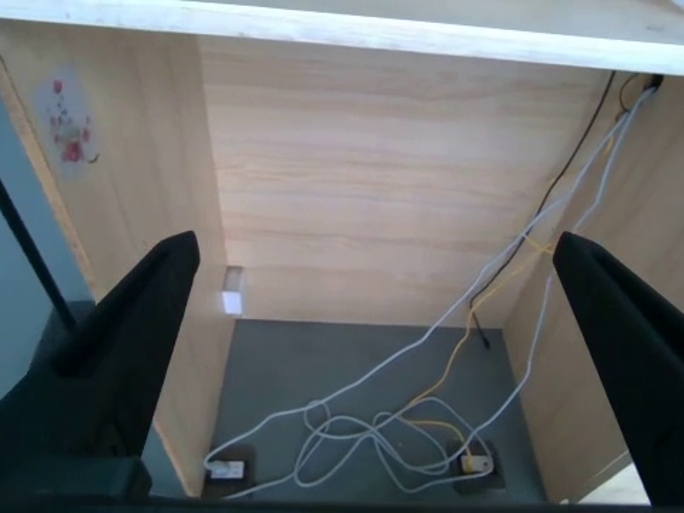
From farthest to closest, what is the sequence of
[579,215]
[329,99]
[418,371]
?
[418,371] → [579,215] → [329,99]

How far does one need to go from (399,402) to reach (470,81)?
758 millimetres

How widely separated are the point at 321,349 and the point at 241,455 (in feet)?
1.069

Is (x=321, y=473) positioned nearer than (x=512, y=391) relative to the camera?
Yes

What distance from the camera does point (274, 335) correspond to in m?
1.305

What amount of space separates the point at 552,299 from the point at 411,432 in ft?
1.496

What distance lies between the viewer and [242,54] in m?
0.833

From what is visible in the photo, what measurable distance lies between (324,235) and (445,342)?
0.472 meters

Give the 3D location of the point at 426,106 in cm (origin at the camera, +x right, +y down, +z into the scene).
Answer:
(15.7, -27.4, 90.6)

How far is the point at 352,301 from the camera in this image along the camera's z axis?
1289 mm

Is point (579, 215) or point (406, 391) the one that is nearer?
point (579, 215)

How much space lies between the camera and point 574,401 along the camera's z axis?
1.011 metres

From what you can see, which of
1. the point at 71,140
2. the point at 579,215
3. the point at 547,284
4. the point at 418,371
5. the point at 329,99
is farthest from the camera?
the point at 418,371

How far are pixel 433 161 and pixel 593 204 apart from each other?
0.329 metres

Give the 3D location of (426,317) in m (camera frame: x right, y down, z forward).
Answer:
(0.235, 0.175, 1.341)

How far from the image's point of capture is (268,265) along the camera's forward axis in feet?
3.893

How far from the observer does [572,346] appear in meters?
1.029

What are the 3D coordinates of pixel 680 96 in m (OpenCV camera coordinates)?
(0.535, -0.253, 0.775)

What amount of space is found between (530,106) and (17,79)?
81.9 centimetres

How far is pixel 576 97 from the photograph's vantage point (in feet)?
2.929

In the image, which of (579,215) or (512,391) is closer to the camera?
(579,215)

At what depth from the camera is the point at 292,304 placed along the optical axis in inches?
50.71

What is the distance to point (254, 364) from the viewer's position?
1244mm
